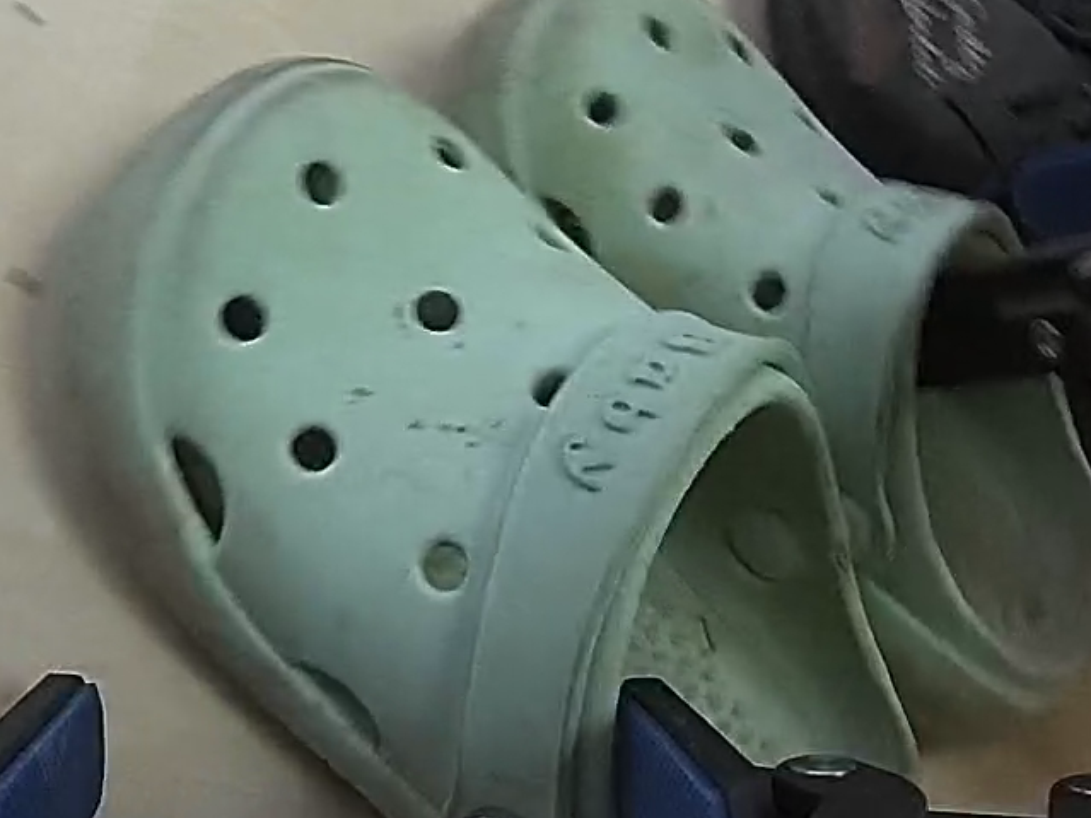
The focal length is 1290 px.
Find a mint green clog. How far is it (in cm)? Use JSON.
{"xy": [417, 467], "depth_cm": 16.0}
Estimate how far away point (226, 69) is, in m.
0.23
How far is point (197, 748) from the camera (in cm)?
18.2
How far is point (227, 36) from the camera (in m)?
0.24
